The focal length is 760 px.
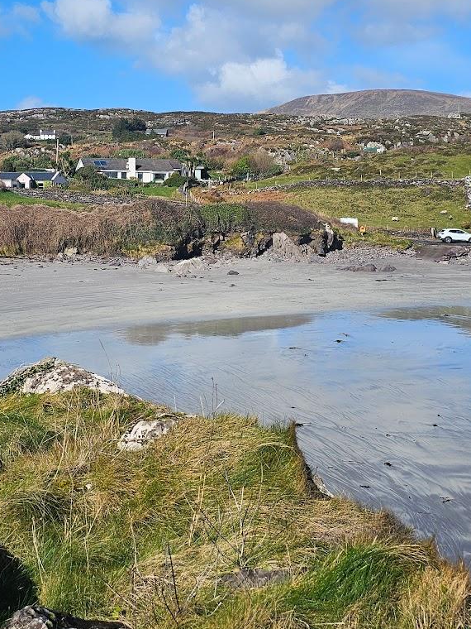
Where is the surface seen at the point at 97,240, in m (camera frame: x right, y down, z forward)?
(-8.10, -4.39, 43.93)

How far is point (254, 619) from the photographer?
16.7ft

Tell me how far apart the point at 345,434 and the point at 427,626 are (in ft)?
25.8

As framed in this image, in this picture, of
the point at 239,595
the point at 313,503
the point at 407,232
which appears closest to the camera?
the point at 239,595

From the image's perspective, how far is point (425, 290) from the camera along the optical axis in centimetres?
3297

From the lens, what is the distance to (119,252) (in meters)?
43.7

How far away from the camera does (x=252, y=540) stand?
653 cm

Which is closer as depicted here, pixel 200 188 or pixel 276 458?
pixel 276 458

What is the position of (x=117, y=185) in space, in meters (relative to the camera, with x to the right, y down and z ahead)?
(-10.43, -11.40, 65.63)

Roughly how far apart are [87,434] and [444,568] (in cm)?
447

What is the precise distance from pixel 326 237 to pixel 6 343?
29.6 meters

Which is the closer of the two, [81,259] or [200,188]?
[81,259]

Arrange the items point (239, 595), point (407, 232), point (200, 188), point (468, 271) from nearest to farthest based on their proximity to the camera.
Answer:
point (239, 595)
point (468, 271)
point (407, 232)
point (200, 188)

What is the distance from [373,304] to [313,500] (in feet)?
72.1

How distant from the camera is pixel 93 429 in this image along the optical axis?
30.0 ft

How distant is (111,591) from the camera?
20.3ft

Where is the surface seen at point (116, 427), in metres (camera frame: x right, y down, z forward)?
(-1.44, 1.32, 9.27)

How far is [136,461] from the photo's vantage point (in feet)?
26.9

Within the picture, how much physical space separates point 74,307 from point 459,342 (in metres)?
13.2

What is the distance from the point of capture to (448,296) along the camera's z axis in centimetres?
3145

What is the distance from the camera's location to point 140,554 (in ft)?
22.1

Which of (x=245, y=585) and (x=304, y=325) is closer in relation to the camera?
(x=245, y=585)

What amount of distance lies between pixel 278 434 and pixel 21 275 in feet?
92.4
